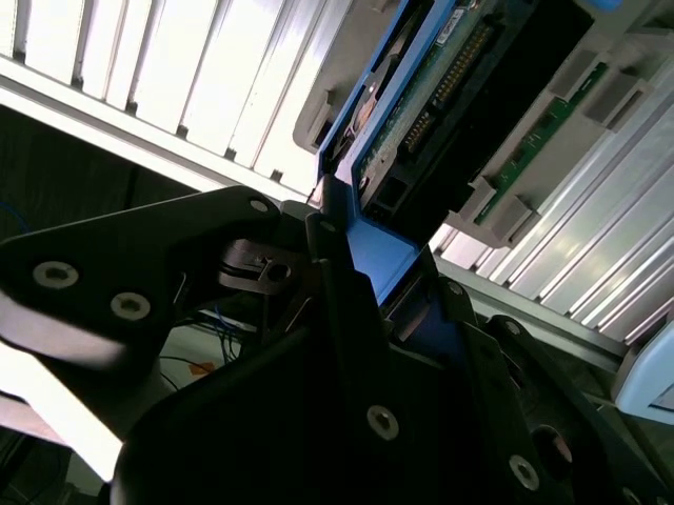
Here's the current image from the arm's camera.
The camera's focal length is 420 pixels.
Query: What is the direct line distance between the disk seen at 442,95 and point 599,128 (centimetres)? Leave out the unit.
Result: 26.7
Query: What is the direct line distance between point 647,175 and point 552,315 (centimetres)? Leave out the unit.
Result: 15.3
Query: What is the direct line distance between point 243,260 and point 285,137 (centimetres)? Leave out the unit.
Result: 23.6
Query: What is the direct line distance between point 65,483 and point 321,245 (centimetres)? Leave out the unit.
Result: 228.4
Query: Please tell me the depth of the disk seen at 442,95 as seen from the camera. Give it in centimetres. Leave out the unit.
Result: 11.3
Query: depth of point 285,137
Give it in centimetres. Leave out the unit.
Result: 32.4
